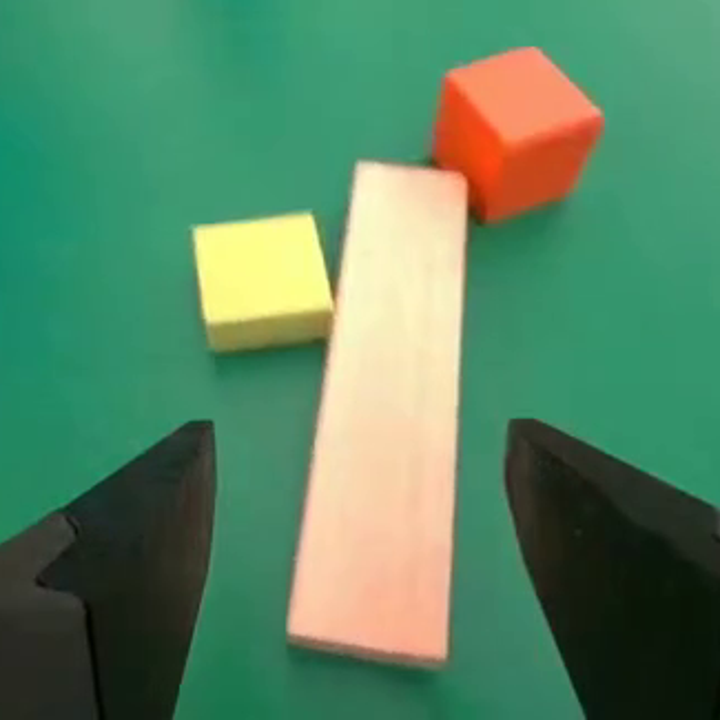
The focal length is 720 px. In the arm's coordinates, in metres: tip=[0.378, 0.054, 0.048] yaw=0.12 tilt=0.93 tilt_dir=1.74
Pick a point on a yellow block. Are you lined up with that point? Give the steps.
Yellow block: pixel (262, 275)
Going straight down, the gripper lands at: (354, 527)
Gap right in the picture ~ -0.018 m
Gap up in the picture ~ 0.058 m
Picture right, in the arm's axes = (cos(yaw), sin(yaw)) = (cos(0.12), sin(0.12)) = (0.993, 0.120)
Picture up, in the arm's axes = (-sin(yaw), cos(yaw)) = (-0.120, 0.993)
Move = gap right * picture right + gap up * picture up = -0.018 * (0.993, 0.120) + 0.058 * (-0.120, 0.993) = (-0.025, 0.055) m
New position = tip + move = (0.378, 0.054) + (-0.025, 0.055) = (0.353, 0.109) m
Length of the move = sqrt((-0.025)**2 + 0.055**2) = 0.060 m
Lined up (within 0.02 m)? 0.060 >= 0.02, so no
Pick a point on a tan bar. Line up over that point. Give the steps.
Tan bar: pixel (386, 410)
Going straight down, the gripper lands at: (354, 527)
Gap right in the picture ~ 0.008 m
Gap up in the picture ~ 0.025 m
Picture right, in the arm's axes = (cos(yaw), sin(yaw)) = (cos(0.12), sin(0.12)) = (0.993, 0.120)
Picture up, in the arm's axes = (-sin(yaw), cos(yaw)) = (-0.120, 0.993)
Move = gap right * picture right + gap up * picture up = 0.008 * (0.993, 0.120) + 0.025 * (-0.120, 0.993) = (0.005, 0.026) m
New position = tip + move = (0.378, 0.054) + (0.005, 0.026) = (0.383, 0.080) m
Length of the move = sqrt(0.005**2 + 0.026**2) = 0.026 m
Already lined up (within 0.02 m)? 0.026 >= 0.02, so no
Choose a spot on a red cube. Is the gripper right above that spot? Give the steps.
Red cube: pixel (515, 131)
Going straight down, the gripper lands at: (354, 527)
Gap right in the picture ~ 0.043 m
Gap up in the picture ~ 0.089 m
Picture right, in the arm's axes = (cos(yaw), sin(yaw)) = (cos(0.12), sin(0.12)) = (0.993, 0.120)
Picture up, in the arm's axes = (-sin(yaw), cos(yaw)) = (-0.120, 0.993)
Move = gap right * picture right + gap up * picture up = 0.043 * (0.993, 0.120) + 0.089 * (-0.120, 0.993) = (0.032, 0.094) m
New position = tip + move = (0.378, 0.054) + (0.032, 0.094) = (0.410, 0.148) m
Length of the move = sqrt(0.032**2 + 0.094**2) = 0.099 m
Lined up (within 0.02 m)? 0.099 >= 0.02, so no
